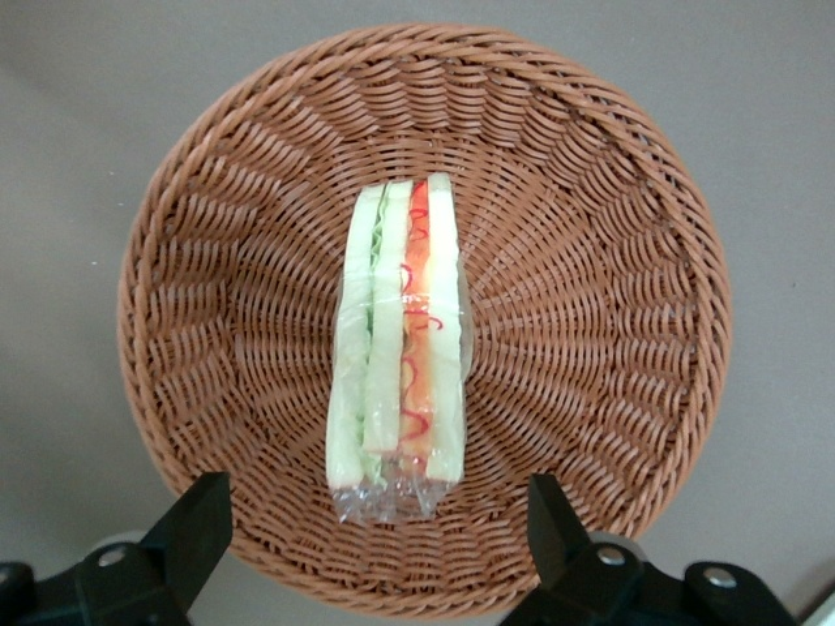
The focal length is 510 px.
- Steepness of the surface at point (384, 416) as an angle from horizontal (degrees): 45°
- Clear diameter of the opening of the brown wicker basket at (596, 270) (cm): 27.1 cm
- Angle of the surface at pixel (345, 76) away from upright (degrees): 27°
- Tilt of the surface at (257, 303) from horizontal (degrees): 5°
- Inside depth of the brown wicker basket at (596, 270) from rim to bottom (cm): 4.4 cm
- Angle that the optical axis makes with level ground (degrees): 80°
